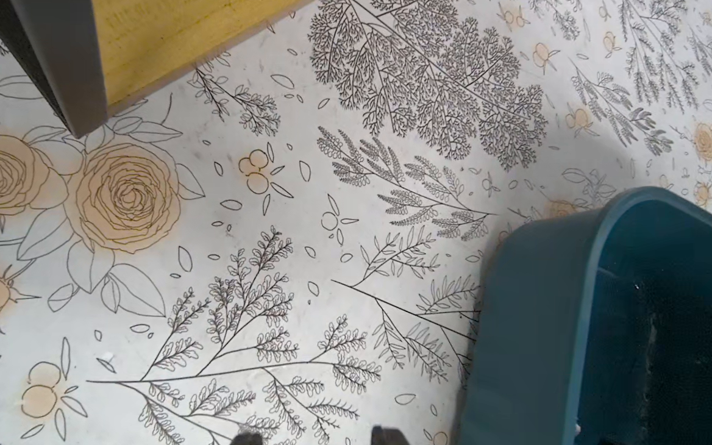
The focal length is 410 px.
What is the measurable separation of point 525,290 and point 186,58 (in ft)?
0.556

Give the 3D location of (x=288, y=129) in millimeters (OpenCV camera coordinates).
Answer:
(-31, -38, 178)

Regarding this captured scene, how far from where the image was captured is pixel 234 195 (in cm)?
16.5

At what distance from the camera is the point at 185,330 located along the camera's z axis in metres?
0.152

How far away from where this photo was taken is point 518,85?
249 millimetres

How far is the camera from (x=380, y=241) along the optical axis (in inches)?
7.80

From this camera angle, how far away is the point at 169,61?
0.145 m

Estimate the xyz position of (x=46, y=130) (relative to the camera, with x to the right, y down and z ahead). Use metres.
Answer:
(-0.110, -0.031, 0.132)

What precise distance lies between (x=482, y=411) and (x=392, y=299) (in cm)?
6.0

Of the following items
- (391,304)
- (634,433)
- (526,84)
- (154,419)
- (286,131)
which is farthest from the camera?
(634,433)

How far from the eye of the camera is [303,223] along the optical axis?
179 millimetres

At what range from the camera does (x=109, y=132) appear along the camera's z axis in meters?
0.143

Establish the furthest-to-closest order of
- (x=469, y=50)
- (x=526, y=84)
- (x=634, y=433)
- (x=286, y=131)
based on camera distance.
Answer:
(x=634, y=433)
(x=526, y=84)
(x=469, y=50)
(x=286, y=131)

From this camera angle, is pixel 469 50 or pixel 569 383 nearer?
pixel 569 383

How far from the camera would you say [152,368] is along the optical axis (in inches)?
5.75

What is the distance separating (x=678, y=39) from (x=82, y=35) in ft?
1.310

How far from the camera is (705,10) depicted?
1.159 feet

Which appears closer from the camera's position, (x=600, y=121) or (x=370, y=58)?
(x=370, y=58)

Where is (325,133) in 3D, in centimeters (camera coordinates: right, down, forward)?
(-1.5, -3.8, 18.7)

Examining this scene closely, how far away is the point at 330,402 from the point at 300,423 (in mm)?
16

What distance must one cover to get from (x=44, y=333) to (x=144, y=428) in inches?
1.88

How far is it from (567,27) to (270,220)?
0.227m
